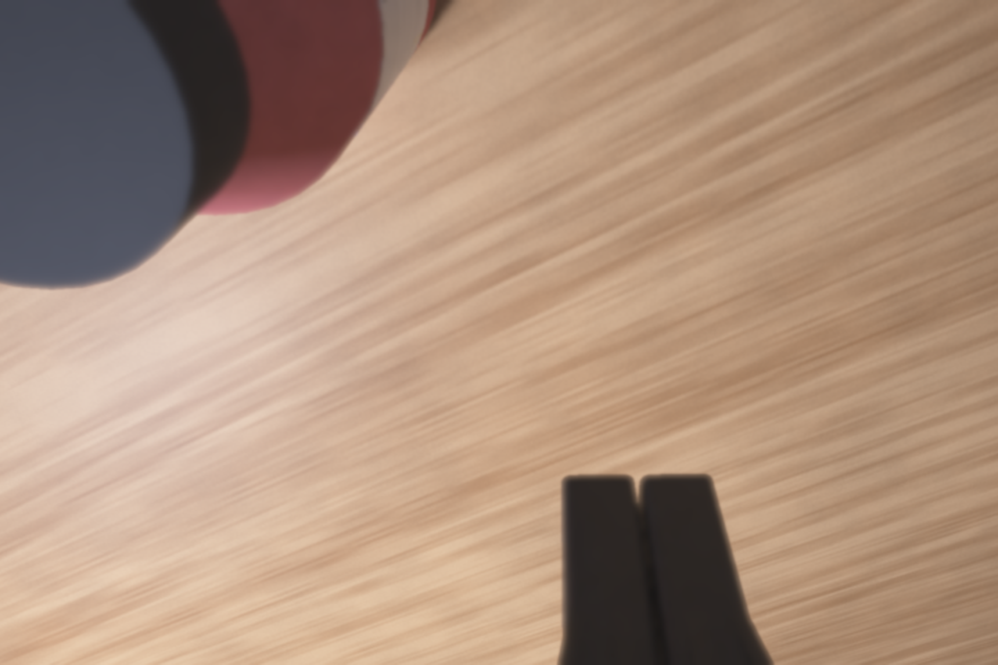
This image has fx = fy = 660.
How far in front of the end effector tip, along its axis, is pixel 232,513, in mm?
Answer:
87
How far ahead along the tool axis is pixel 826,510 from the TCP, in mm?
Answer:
94
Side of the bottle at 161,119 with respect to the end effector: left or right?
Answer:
left
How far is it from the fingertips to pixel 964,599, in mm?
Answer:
236
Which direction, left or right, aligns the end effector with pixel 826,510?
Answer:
right
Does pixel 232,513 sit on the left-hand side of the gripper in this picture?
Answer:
yep
